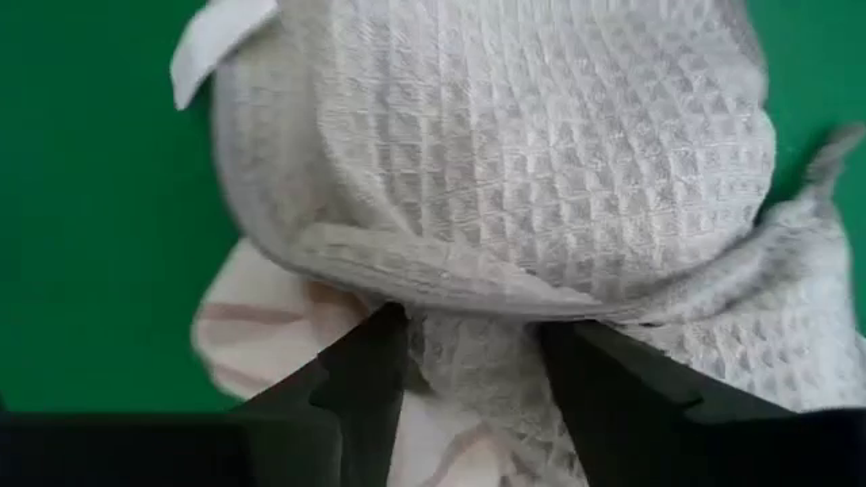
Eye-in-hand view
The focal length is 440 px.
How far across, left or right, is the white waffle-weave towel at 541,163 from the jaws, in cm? right: 1.3 centimeters
